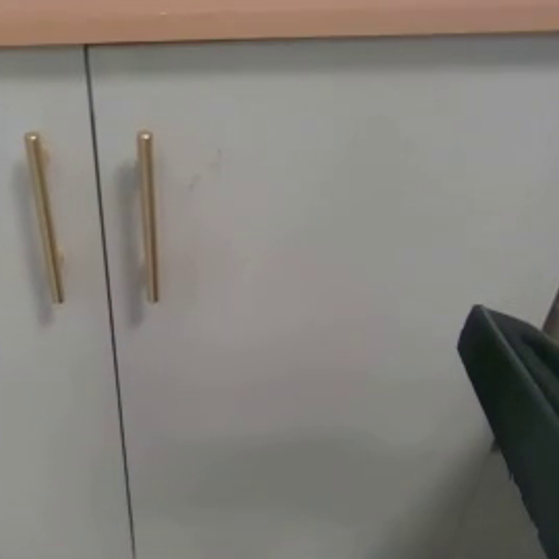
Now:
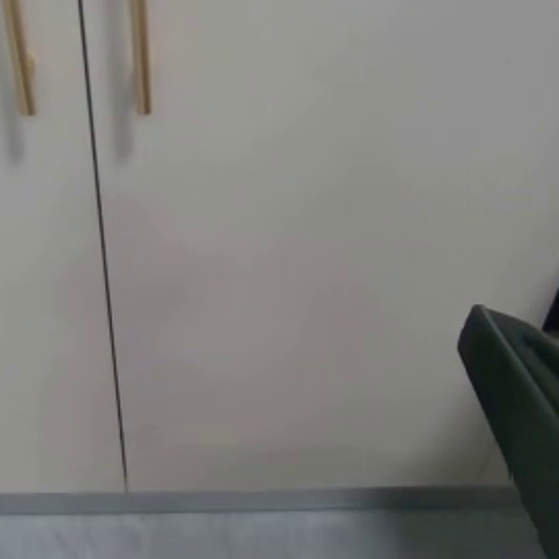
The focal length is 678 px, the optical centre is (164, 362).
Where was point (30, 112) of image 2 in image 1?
[59, 299]
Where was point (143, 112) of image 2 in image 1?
[153, 300]
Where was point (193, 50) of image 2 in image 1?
[194, 249]
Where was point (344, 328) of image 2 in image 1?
[324, 444]
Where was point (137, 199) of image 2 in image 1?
[147, 352]
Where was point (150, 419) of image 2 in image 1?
[156, 512]
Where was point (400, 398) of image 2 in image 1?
[374, 496]
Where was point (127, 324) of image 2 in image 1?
[137, 442]
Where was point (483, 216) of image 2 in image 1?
[439, 362]
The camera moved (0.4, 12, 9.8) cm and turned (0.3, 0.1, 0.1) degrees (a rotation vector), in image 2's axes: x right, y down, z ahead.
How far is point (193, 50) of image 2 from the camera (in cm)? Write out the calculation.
Match in image 1: (194, 249)
Lens distortion: small
Corrected for the turn = (194, 249) rotated by (-0.3, -0.1, -0.1) degrees = (193, 253)
Shift in y = 253 - 50 = 203 px
Pixels from centre = 253 - 362 = -109 px
Depth = (focal length * move down - pixels from centre * move ahead) / shift = (678 * 12 - (-109) * 9.8) / 203 = (8136 - (-1068.2)) / 203 = 9204.2 / 203 = 45.3 cm
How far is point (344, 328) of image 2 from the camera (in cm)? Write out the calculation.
Match in image 1: (324, 444)
Lens distortion: small
Corrected for the turn = (324, 444) rotated by (-0.3, -0.1, -0.1) degrees = (323, 447)
Shift in y = 447 - 328 = 119 px
Pixels from centre = 447 - 362 = 85 px
Depth = (focal length * move down - pixels from centre * move ahead) / shift = (678 * 12 - 85 * 9.8) / 119 = (8136 - 833) / 119 = 7303 / 119 = 61.4 cm
